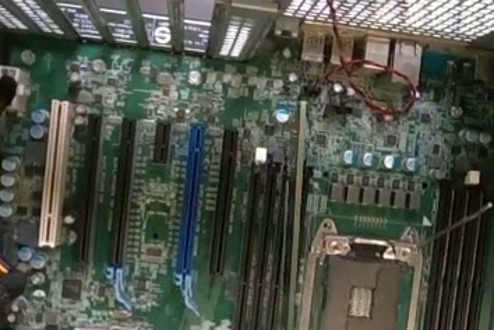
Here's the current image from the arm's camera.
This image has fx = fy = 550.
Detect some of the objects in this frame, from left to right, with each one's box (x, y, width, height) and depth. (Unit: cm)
black memory slot: [77, 115, 26, 151], 33.3 cm
black memory slot: [109, 119, 28, 147], 33.7 cm
black memory slot: [152, 122, 20, 42], 33.6 cm
blue expansion slot: [174, 123, 31, 192], 33.8 cm
black memory slot: [209, 130, 30, 145], 34.2 cm

